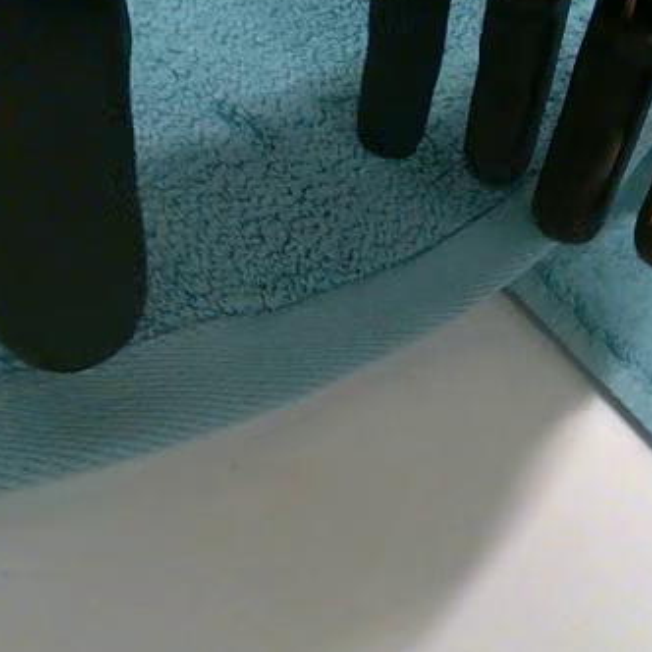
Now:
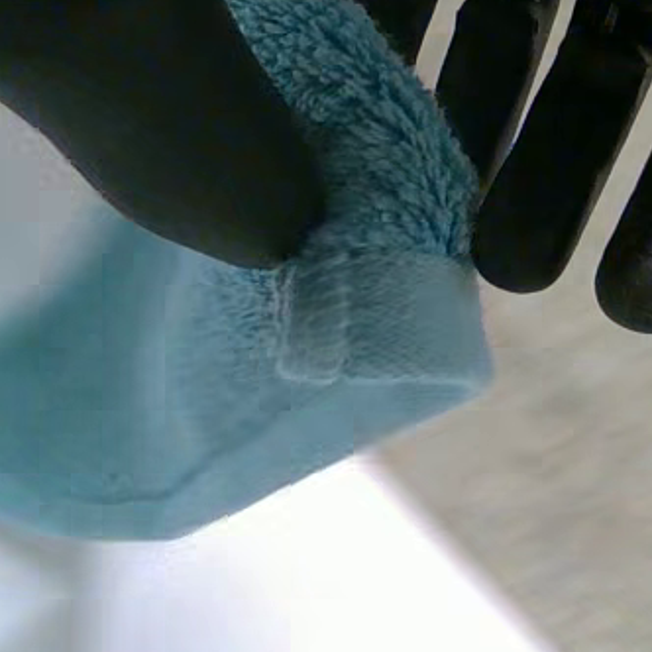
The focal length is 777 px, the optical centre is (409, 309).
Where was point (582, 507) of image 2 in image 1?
out of view
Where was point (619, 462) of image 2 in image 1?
out of view
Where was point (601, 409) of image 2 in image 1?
out of view
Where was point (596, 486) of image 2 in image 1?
out of view
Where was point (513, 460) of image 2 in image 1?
out of view
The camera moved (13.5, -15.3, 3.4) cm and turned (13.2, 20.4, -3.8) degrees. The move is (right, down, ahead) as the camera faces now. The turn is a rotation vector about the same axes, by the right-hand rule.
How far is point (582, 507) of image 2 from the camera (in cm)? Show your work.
Same point in image 1: out of view, so can't triangulate
Estimated depth: about 62.9 cm
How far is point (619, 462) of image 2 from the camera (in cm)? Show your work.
Same point in image 1: out of view, so can't triangulate
Estimated depth: about 61.7 cm
